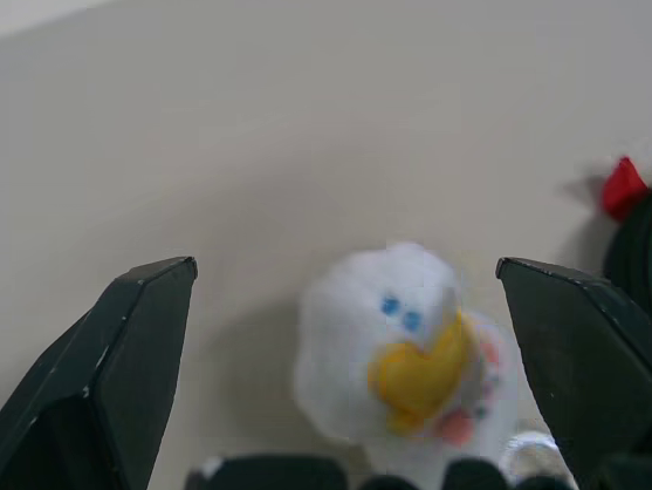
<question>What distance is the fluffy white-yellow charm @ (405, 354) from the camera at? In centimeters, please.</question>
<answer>around 11.7 cm</answer>
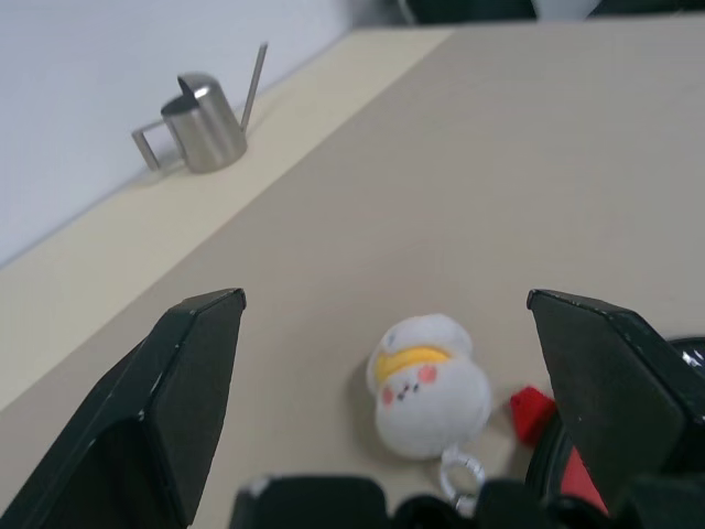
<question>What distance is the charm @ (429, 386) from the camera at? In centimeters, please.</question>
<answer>around 20.1 cm</answer>
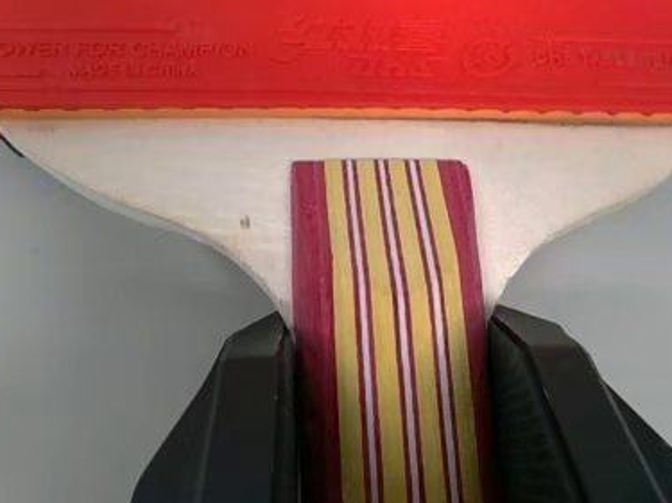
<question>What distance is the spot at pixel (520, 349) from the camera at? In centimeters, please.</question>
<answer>around 7.6 cm</answer>
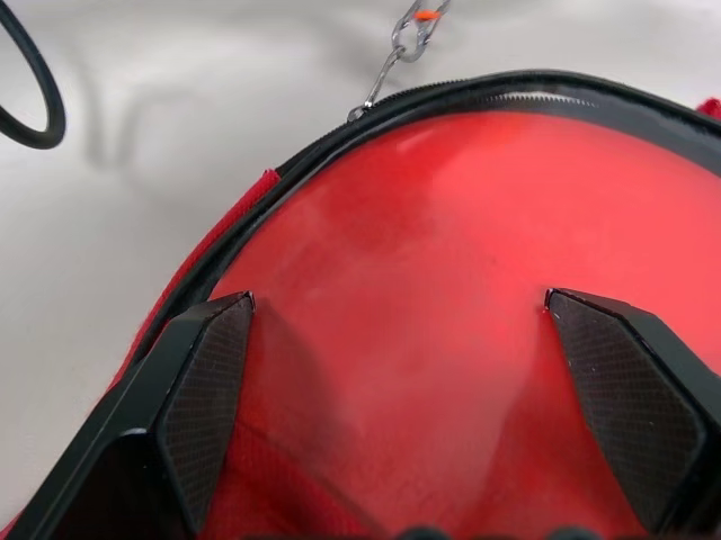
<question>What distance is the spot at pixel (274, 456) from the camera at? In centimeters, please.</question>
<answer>around 8.7 cm</answer>
